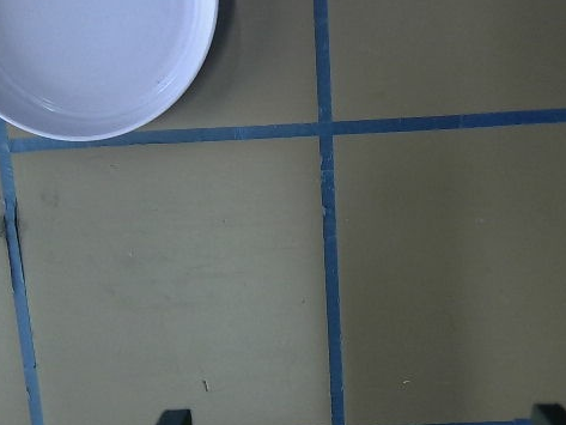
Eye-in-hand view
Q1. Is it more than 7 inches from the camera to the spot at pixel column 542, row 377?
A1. yep

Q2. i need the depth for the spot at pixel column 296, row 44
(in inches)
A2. 15.6 inches

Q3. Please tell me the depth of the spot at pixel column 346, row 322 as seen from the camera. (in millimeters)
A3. 421 millimeters

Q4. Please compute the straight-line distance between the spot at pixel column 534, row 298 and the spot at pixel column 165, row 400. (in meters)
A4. 0.296 meters

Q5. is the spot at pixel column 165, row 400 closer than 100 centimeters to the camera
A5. yep

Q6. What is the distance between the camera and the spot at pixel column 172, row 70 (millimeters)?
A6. 397 millimeters

